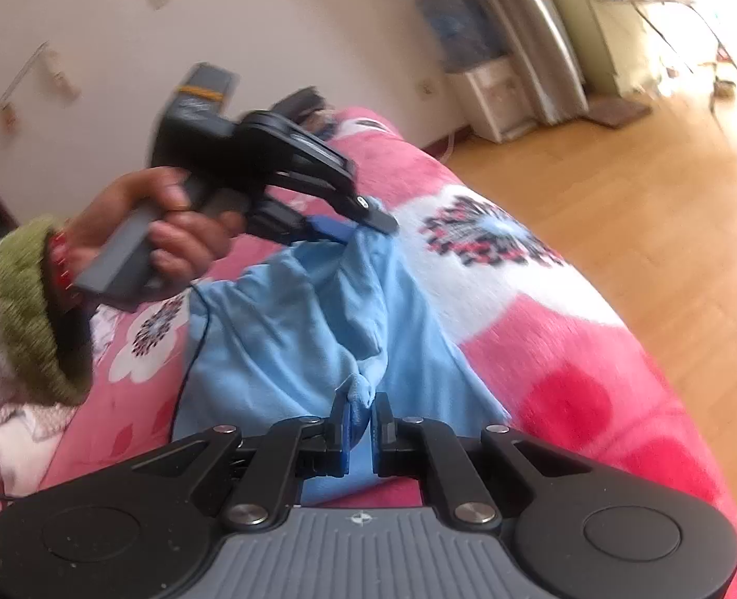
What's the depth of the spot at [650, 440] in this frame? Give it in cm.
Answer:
13.5
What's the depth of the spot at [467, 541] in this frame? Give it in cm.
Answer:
4.9
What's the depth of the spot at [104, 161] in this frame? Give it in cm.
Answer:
154.4
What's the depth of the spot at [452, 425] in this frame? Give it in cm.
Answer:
18.5
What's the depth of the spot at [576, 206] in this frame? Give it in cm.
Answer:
103.4
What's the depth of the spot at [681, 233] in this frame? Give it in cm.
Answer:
74.2
